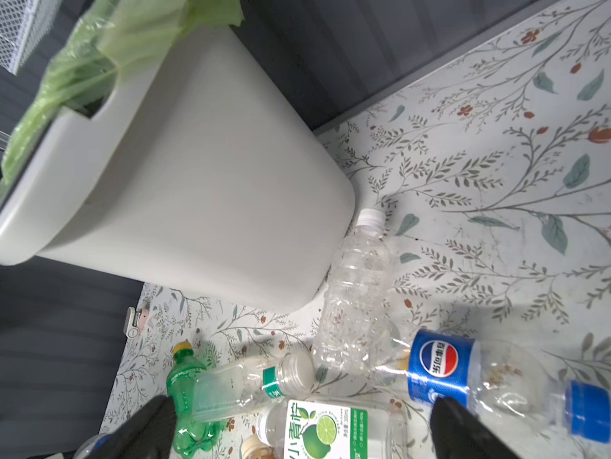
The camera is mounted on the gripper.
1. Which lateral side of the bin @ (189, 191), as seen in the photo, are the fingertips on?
right
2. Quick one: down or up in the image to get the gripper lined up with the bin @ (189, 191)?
up
